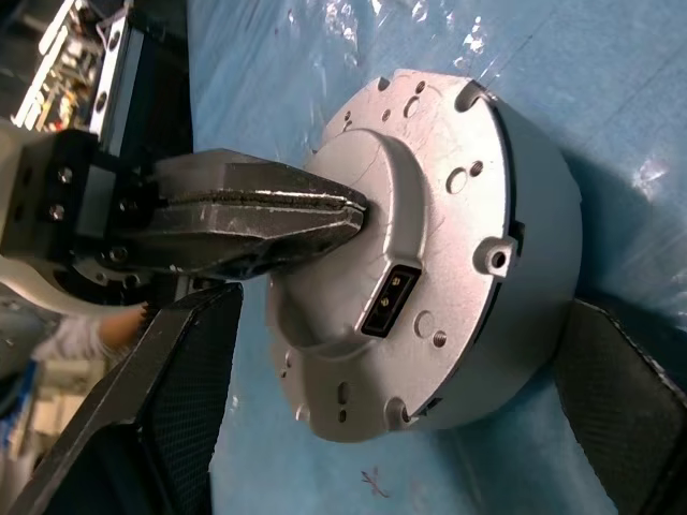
[request] I need to know if the point at (203,422) is closer than 0.2m to the camera.
[reply] Yes
[request] Find the real distance, not the image one, between the point at (670,194) and the point at (278,38). In metres, please. No need to be exact.
[reply] 0.27m
[request] Camera-to-point at (670,194) range (metres)? No need to be exact.
[reply] 0.08m
[request] Depth check: which is nearer the camera, the point at (159,294) or the point at (338,186)?
[reply] The point at (338,186)
[request] Tell me how far into the scene the point at (262,497) sits, measured from the camera. In metres, please. No need to be exact.
[reply] 0.17m
[request] How far away does the point at (101,402) sit from the point where this was shot (metres)? No need to be exact.
[reply] 0.06m
